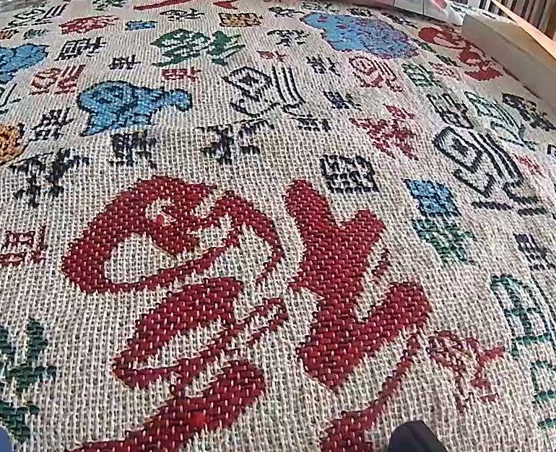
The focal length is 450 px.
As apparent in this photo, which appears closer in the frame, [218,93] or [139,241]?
[139,241]

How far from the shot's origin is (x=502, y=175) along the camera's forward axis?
0.216m

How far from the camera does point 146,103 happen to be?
218 mm

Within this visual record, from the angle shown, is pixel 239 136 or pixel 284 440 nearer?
pixel 284 440

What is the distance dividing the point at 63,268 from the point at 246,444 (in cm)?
8.5

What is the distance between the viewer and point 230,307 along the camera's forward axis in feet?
0.446

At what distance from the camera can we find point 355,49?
30.0 cm

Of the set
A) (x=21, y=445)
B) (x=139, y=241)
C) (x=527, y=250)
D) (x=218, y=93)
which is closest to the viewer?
(x=21, y=445)

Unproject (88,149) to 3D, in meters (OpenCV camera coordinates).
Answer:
(-0.078, -0.034, 0.173)

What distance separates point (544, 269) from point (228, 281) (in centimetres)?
13.9

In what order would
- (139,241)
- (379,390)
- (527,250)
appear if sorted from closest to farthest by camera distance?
(379,390) < (139,241) < (527,250)

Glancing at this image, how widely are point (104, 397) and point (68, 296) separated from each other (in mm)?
38

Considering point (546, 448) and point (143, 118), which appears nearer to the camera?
point (546, 448)

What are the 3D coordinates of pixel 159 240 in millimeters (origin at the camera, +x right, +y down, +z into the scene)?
(-41, 5, 152)

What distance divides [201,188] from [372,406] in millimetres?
104

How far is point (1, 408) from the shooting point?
9.9 centimetres

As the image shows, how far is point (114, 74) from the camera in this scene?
23.8cm

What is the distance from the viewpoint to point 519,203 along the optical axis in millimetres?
204

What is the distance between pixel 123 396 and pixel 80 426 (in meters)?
0.015

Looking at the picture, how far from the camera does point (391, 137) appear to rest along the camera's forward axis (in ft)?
0.706

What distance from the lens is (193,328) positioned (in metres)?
0.129

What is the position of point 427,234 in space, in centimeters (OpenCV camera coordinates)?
(6.1, 0.2, 17.5)

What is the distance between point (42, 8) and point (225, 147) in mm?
308
